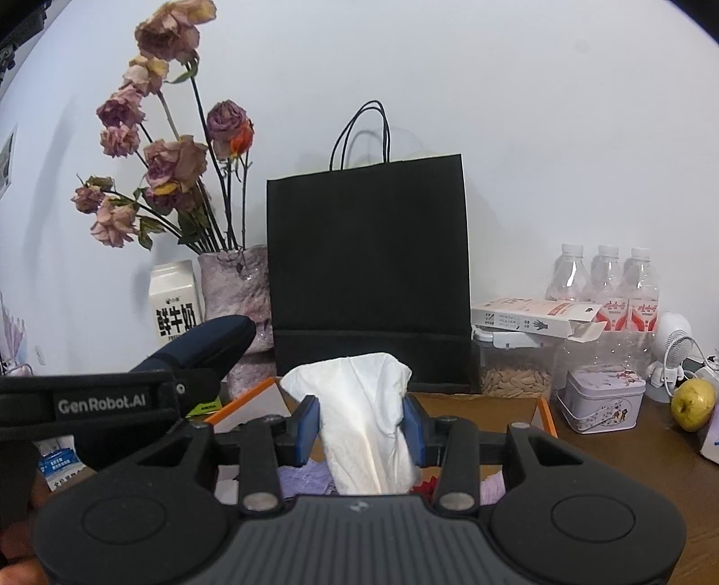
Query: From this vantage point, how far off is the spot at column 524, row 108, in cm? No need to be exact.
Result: ~37 cm
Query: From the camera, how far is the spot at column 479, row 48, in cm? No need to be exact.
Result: ~36 cm
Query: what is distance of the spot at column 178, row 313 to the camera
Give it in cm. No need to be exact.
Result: ~42 cm
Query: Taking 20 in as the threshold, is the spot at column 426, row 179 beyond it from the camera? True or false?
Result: False
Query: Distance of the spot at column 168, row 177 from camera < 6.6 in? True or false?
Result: False
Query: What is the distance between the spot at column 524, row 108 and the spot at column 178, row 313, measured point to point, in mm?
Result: ~584 mm
